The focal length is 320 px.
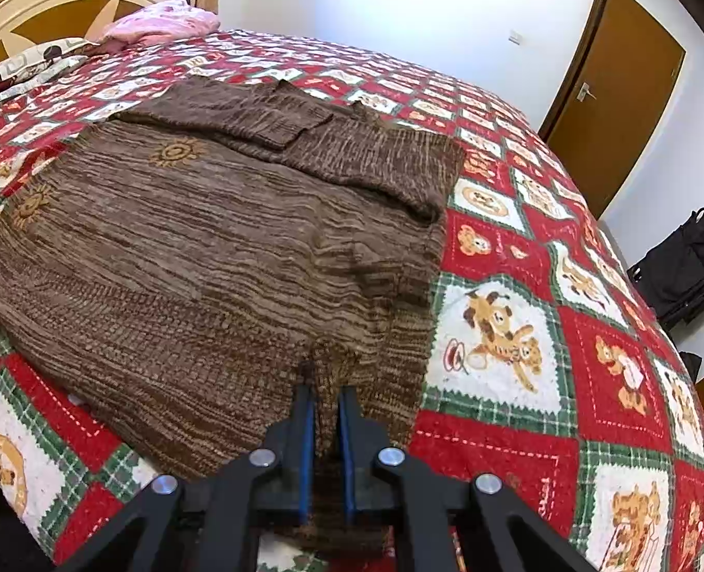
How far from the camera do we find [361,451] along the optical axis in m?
0.074

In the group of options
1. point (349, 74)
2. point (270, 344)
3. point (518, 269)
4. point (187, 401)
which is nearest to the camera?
point (187, 401)

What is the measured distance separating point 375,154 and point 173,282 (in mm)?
200

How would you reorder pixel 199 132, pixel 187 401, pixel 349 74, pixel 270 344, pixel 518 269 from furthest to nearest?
pixel 349 74 → pixel 199 132 → pixel 518 269 → pixel 270 344 → pixel 187 401

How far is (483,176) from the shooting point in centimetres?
31.5

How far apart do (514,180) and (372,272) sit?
0.301 m

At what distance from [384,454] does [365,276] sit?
0.303 ft

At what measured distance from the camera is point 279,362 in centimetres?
11.8

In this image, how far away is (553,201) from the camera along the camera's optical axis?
13.63 inches

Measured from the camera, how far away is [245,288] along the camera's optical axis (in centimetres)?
14.1

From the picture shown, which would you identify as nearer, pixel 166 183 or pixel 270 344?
pixel 270 344

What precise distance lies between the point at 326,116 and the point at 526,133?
0.594 metres

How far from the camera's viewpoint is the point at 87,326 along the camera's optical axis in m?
0.105

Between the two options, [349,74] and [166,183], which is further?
[349,74]

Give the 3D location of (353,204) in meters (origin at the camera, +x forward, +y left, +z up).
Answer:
(0.200, -0.001, 0.053)

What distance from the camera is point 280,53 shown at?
62.3 centimetres

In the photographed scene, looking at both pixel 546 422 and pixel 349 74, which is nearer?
pixel 546 422

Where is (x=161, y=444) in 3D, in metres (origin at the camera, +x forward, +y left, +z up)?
(0.084, 0.065, -0.054)

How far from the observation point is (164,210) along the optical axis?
169 millimetres

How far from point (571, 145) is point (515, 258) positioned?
2.285 meters

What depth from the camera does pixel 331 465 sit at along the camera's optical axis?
89mm

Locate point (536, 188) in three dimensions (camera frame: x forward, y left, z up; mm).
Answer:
(360, -251, 135)

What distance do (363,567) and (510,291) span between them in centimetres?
14.6
